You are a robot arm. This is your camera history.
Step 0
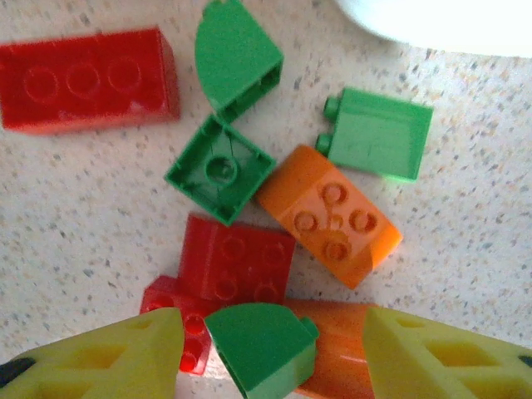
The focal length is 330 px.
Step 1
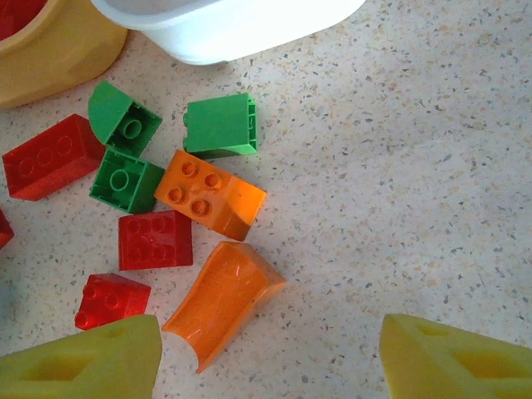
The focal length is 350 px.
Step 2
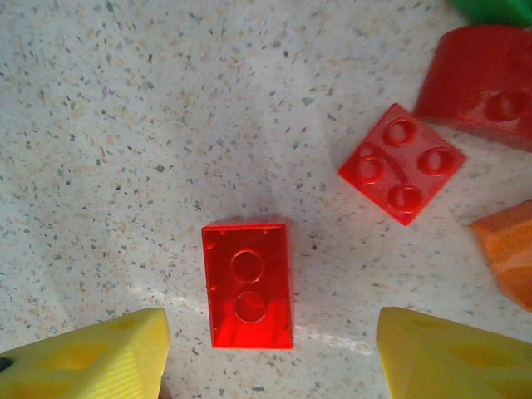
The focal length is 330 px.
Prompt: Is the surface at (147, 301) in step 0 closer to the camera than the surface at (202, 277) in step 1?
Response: Yes.

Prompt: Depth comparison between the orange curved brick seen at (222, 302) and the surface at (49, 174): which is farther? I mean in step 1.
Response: surface at (49, 174)

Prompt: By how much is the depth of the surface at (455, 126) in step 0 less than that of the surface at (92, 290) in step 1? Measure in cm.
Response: 5.0

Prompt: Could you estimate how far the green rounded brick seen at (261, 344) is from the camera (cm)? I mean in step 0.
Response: 11.3

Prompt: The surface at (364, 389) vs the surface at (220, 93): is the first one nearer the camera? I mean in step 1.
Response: Yes.

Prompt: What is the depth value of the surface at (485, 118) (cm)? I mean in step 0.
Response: 14.8

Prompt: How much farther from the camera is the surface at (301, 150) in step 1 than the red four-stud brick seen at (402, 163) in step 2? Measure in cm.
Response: 9.1

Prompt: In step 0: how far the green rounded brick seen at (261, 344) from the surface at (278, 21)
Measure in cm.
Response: 13.3

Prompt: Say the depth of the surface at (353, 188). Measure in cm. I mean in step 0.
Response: 12.9

